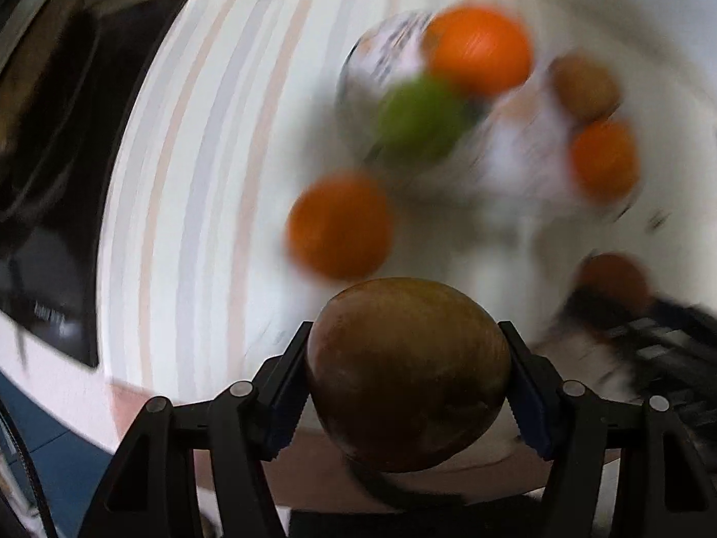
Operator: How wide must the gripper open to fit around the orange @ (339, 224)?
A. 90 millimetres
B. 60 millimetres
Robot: B.
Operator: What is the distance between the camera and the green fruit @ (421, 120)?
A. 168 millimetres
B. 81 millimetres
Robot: A.
